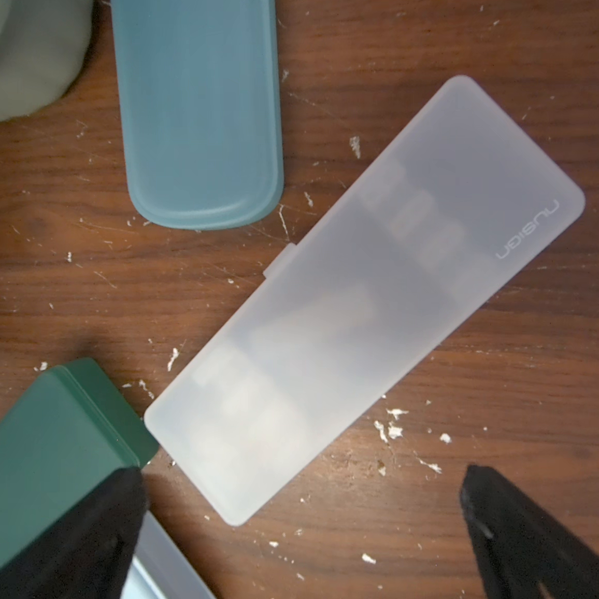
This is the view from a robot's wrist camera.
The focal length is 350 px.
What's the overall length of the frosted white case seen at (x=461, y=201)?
7.7 inches

